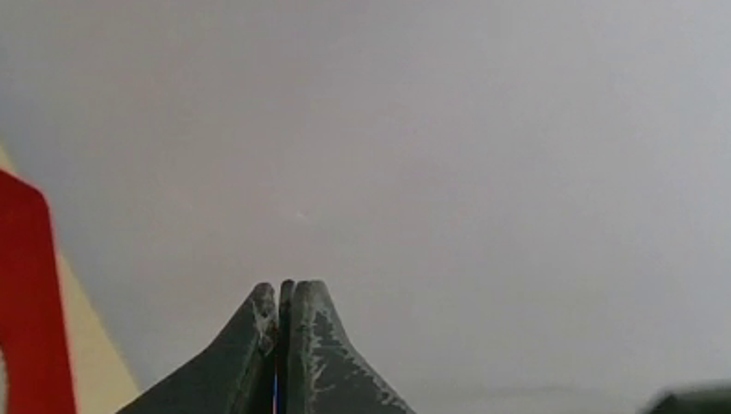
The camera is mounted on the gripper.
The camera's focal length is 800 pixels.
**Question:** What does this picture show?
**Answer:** A close view of a plain pale grey surface, with worn dark gripper fingers at the bottom, a red item and a strip of pale yellow at the left, and a blurry dark shape in the bottom right corner.

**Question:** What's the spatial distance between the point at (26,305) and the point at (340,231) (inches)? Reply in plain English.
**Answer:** They're about 9.9 inches apart.

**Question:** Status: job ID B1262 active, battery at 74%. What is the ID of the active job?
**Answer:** B1262

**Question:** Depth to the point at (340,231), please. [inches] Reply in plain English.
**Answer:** 24.7 inches from the camera.

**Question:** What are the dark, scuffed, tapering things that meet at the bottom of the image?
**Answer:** The gripper's fingers

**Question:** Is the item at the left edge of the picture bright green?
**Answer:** No, it's red.

